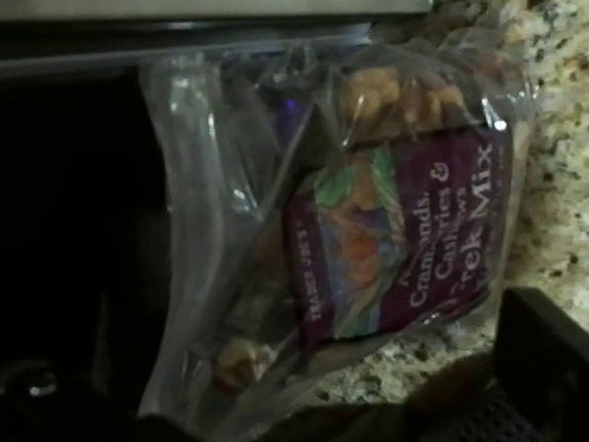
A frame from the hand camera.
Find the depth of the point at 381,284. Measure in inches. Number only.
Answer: 9.8
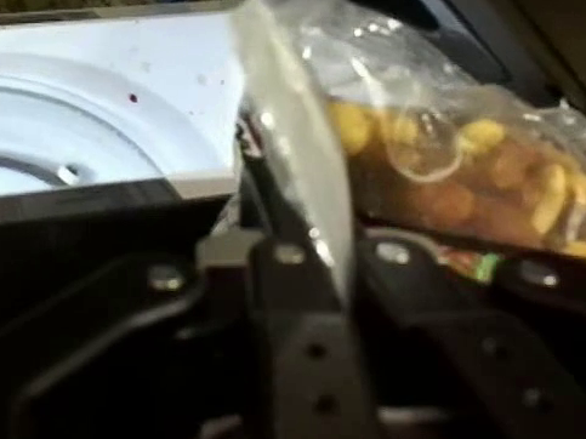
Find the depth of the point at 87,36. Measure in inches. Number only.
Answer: 17.0
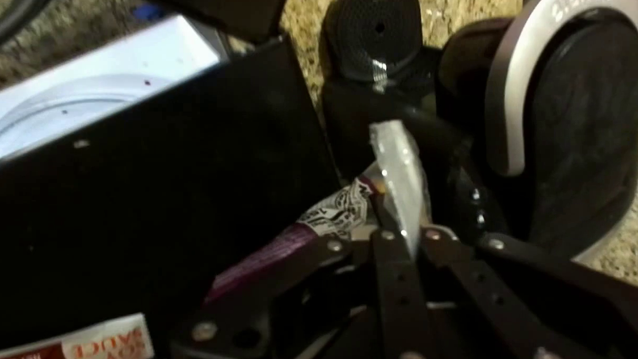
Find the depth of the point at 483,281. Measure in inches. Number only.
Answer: 3.8
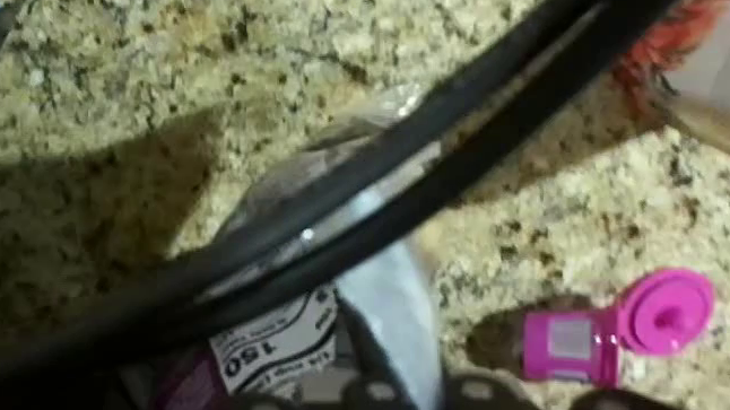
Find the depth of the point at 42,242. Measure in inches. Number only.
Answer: 15.9
